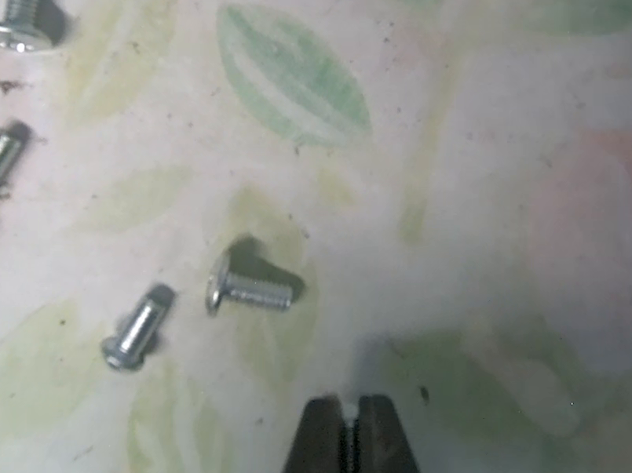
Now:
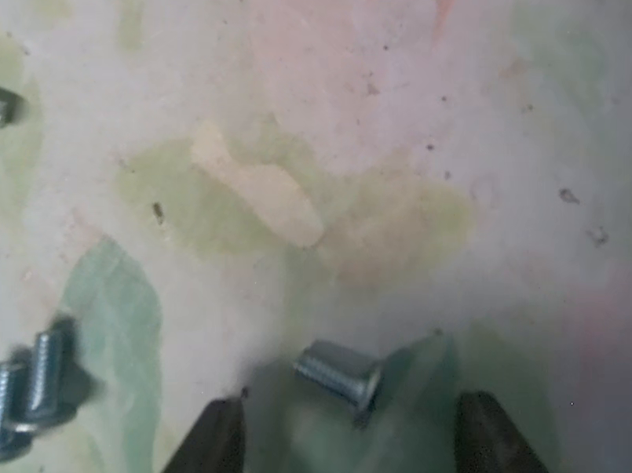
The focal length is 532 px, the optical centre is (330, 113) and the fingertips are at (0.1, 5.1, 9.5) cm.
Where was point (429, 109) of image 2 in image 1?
out of view
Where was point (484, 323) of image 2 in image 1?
out of view
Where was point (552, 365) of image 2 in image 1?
out of view
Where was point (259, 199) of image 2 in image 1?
[522, 391]
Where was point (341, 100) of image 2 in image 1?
[606, 307]
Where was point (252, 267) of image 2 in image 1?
[510, 451]
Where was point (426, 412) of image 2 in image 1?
out of view
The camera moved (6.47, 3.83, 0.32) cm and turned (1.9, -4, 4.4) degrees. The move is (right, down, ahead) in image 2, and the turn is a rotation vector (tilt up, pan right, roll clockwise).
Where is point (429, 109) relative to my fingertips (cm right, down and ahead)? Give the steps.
Match in image 1: out of view, so can't triangulate
Estimated depth ≈ 9.9 cm
Right of the camera = (x - centre x) × depth / focal length = (429 - 330) × 9.9 / 532 = 1.8 cm
Down from the camera = (y - centre y) × depth / focal length = (109 - 113) × 9.9 / 532 = -0.1 cm
Offset = (right, down, depth) - fingertips = (1.8, -0.1, 9.9) - (0.1, 5.1, 9.5) = (1.7, -5.2, 0.4) cm
Would the fingertips close on that exact spot? no
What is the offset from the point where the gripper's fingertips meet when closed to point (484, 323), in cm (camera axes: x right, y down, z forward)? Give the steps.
Match in image 1: out of view, so can't triangulate
Estimated depth ≈ 9.8 cm
Right of the camera ≈ 2.8 cm
Down from the camera ≈ 3.6 cm
Offset = (right, down, depth) - fingertips = (2.8, 3.6, 9.8) - (0.1, 5.1, 9.5) = (2.7, -1.5, 0.3) cm
Would the fingertips close on that exact spot? maybe
